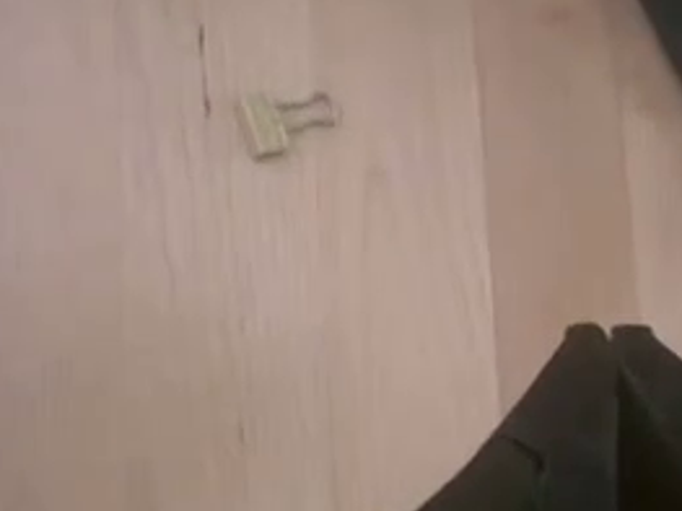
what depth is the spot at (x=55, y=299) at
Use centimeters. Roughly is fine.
21 centimeters, roughly.
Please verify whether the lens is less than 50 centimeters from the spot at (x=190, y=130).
yes
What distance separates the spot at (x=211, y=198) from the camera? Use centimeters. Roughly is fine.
Roughly 22 centimeters from the viewpoint.
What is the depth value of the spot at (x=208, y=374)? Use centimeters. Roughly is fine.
Looks like 22 centimeters.
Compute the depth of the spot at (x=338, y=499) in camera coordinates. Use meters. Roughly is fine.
Depth: 0.22 meters.
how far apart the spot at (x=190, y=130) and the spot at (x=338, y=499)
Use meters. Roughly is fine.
0.10 meters
